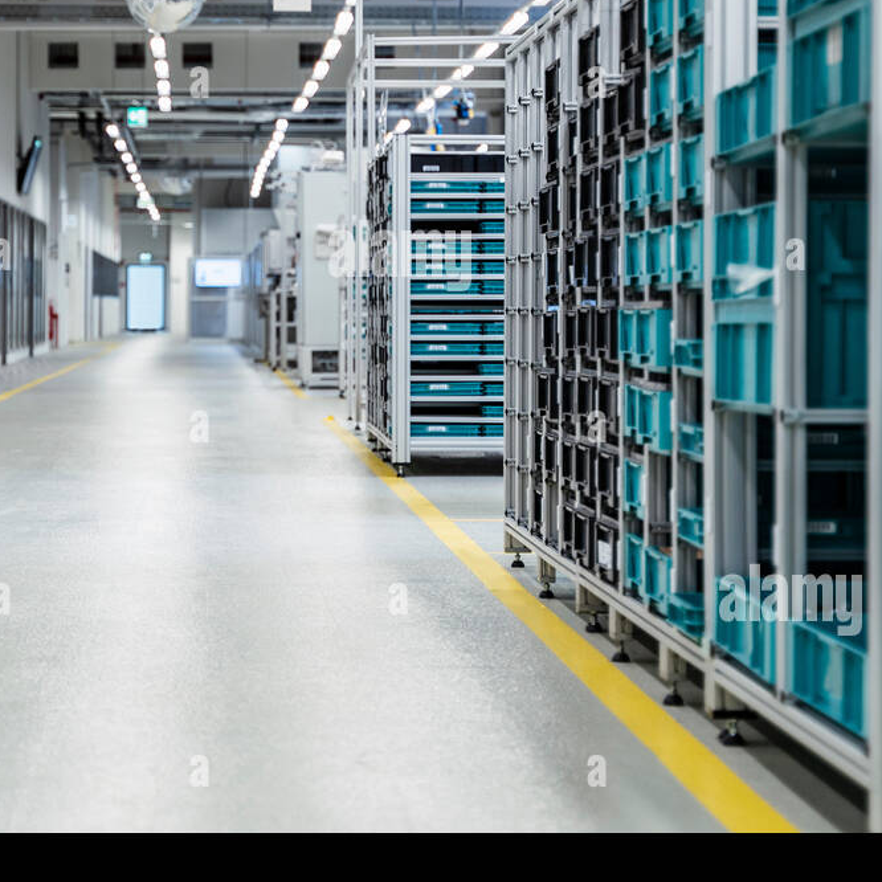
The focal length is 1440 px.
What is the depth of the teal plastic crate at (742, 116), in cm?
398.8
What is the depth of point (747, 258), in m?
3.947
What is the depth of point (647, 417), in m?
4.875
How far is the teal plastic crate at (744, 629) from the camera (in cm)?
407.0
